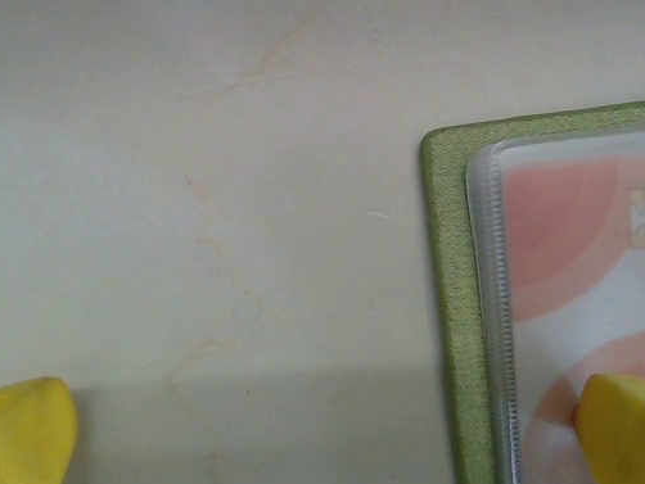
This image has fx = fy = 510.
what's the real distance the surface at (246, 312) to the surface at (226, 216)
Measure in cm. 2.0
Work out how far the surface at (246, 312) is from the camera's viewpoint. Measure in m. 0.102
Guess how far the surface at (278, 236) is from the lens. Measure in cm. 10.1
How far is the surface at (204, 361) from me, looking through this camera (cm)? 10.3
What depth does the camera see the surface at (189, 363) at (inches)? 4.0
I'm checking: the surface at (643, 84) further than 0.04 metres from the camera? Yes
